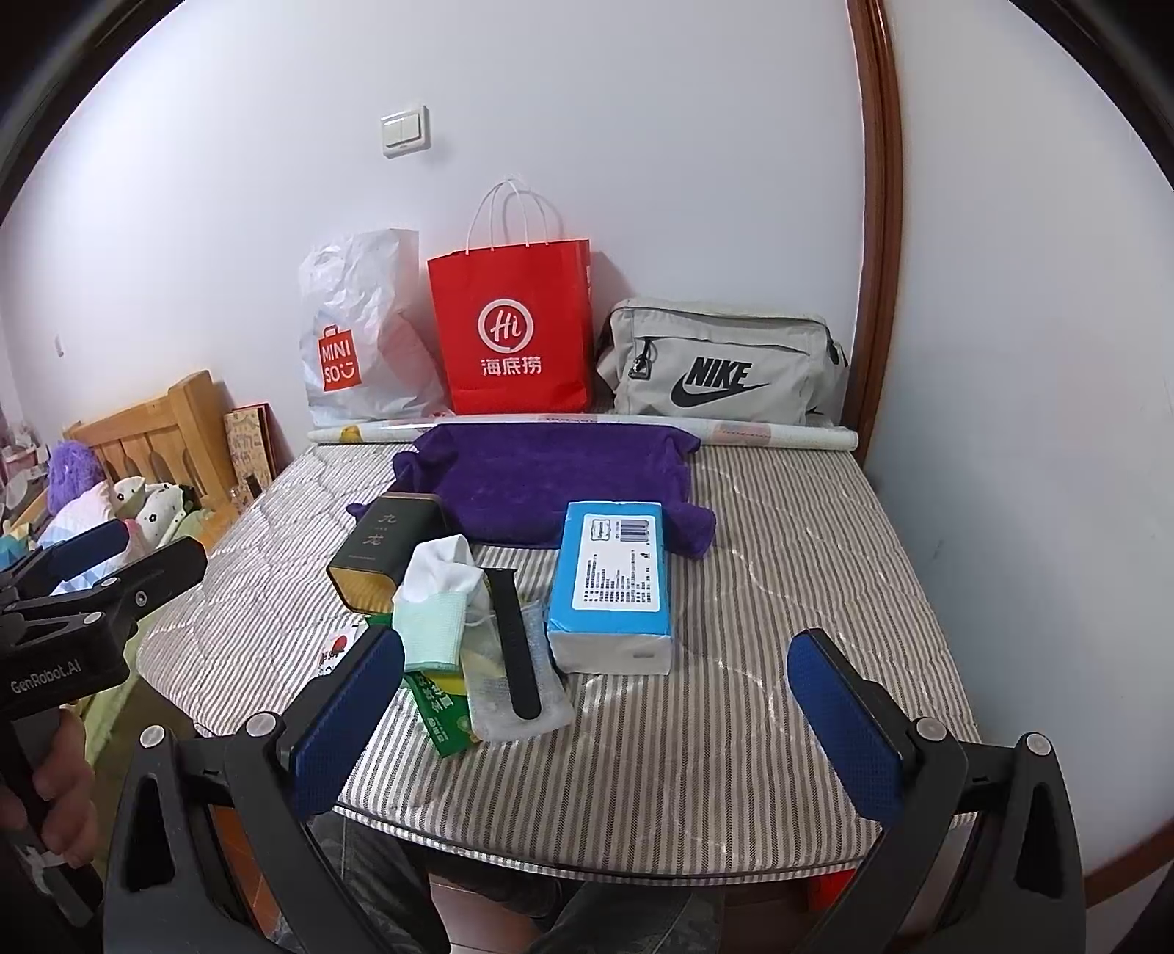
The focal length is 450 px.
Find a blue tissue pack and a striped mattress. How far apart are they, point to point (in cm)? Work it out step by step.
Blue tissue pack: at (609, 621), depth ≈ 31.7 cm
Striped mattress: at (695, 776), depth ≈ 27.0 cm
Gap in the image plane ≈ 12.3 cm
Depth gap = 31.7 − 27.0 = 4.7 cm
Total distance = √(gap in the image plane² + depth gap²) = √(12.3² + 4.7²) = 13.2 cm
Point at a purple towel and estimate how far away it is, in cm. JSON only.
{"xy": [507, 481], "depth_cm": 56.9}
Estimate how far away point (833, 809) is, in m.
0.23
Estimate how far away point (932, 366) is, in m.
0.52
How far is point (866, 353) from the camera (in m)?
0.68
